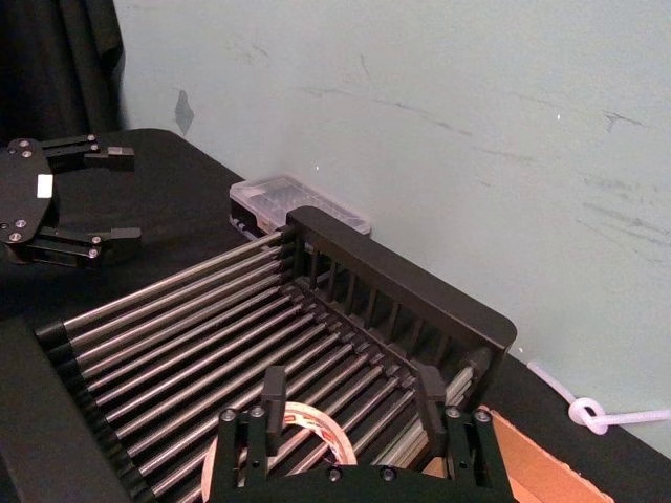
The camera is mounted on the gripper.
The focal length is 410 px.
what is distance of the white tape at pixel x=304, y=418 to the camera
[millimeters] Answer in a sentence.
The white tape at pixel x=304, y=418 is at a depth of 283 mm.
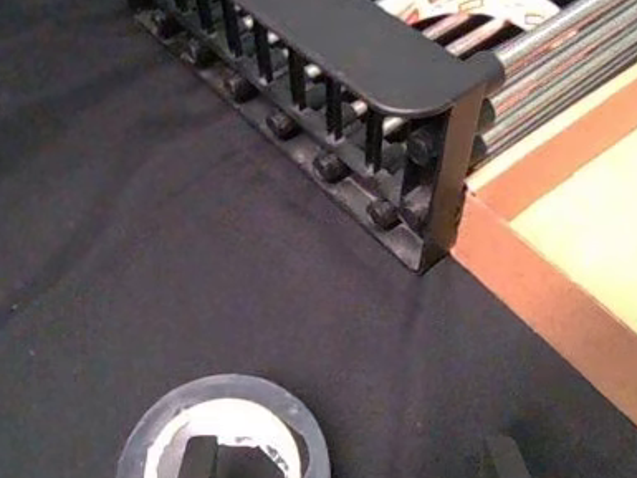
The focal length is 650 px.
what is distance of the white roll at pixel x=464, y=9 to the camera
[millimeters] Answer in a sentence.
The white roll at pixel x=464, y=9 is at a depth of 313 mm.
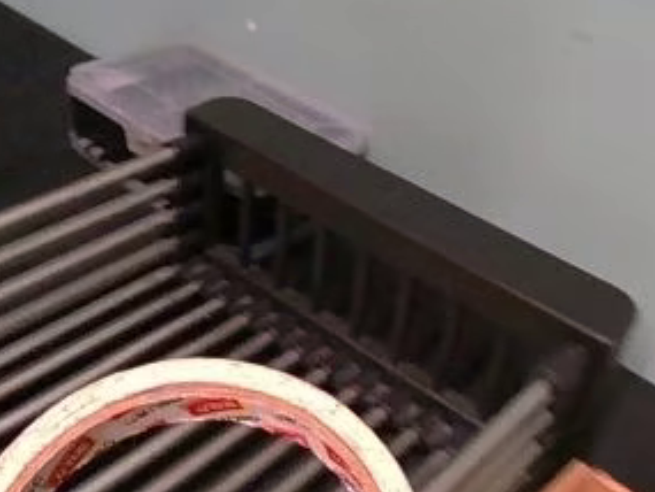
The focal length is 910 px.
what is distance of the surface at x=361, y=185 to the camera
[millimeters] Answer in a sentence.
The surface at x=361, y=185 is at a depth of 363 mm.
